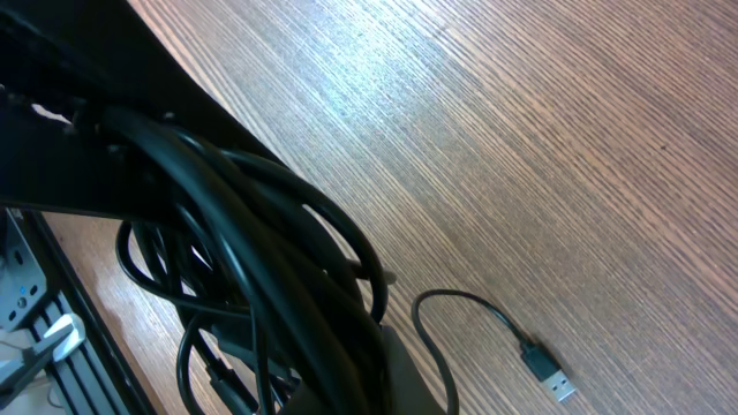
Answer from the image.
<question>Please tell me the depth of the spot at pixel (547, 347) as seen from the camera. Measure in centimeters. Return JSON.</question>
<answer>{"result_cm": 21.3}</answer>
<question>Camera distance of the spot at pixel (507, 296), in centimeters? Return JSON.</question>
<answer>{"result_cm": 22.1}</answer>
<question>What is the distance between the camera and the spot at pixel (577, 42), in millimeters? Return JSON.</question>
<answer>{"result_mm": 217}</answer>
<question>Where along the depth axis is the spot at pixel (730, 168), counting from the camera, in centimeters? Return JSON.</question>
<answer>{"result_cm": 19.2}</answer>
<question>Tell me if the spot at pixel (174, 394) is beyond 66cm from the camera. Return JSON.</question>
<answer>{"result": false}</answer>
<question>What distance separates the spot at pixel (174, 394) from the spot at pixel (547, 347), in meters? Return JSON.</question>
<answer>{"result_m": 0.275}</answer>
